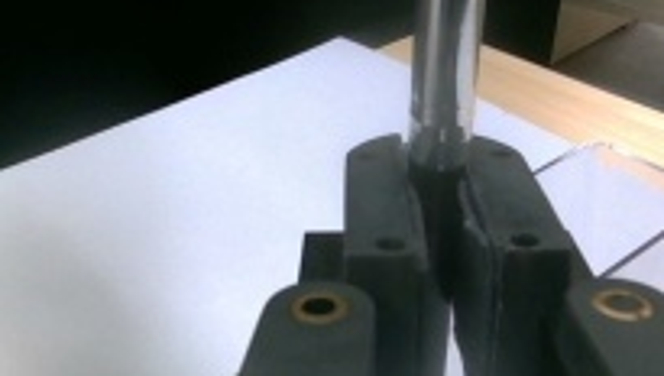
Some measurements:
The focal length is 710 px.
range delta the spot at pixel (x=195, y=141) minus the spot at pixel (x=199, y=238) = 8.9 centimeters.
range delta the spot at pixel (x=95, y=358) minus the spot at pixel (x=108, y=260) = -5.7 centimeters.
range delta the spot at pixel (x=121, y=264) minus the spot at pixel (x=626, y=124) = -7.8 centimeters.
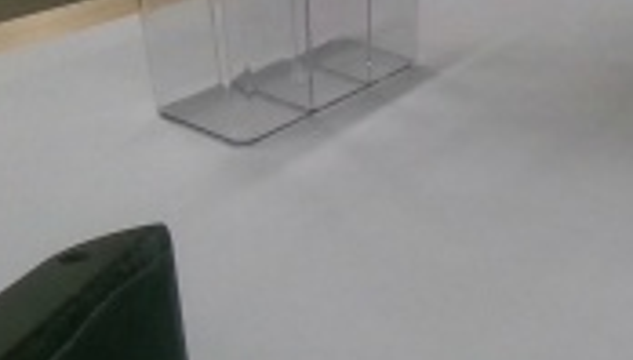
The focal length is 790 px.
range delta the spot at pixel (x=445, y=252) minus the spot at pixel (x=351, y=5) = -9.0 centimeters.
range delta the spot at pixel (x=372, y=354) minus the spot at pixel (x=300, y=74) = -12.4 centimeters.
